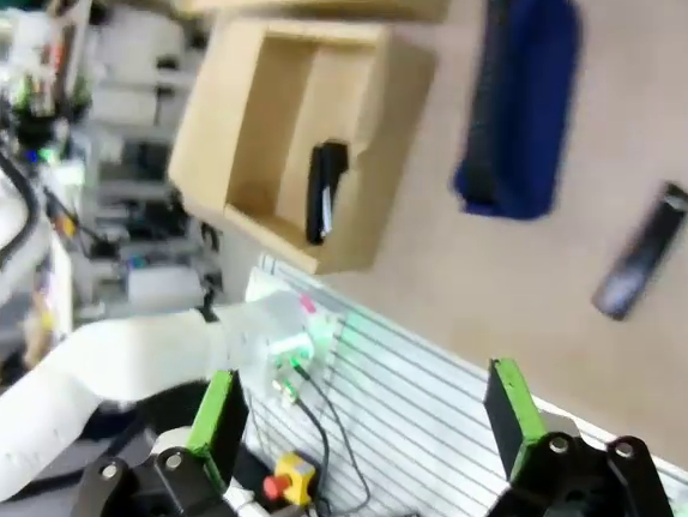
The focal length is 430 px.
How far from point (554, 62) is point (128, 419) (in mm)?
2817

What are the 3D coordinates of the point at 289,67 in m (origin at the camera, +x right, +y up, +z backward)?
(-0.067, 0.236, -0.504)

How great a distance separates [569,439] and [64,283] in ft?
7.28

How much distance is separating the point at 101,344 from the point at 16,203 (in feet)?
0.93

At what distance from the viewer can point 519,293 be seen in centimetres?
37.3

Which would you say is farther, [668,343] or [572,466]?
[668,343]

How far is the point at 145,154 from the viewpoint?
2362 mm

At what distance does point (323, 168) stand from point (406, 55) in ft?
0.54

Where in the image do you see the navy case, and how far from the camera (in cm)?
(518, 101), 30.1 cm

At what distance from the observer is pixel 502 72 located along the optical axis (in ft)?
0.92

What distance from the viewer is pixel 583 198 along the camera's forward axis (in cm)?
32.9

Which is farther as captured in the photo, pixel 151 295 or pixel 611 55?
pixel 151 295

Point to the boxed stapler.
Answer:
(327, 191)

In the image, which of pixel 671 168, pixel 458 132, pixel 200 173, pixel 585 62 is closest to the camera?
pixel 671 168

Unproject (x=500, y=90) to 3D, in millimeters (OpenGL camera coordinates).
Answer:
(112, 120, -284)

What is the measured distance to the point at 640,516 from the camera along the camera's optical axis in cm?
6.7

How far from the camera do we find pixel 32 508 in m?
1.25

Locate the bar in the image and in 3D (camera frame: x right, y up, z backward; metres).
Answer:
[644,250], at (0.213, 0.007, -0.259)

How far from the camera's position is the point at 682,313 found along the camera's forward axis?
0.27 metres

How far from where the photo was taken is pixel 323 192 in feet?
1.62
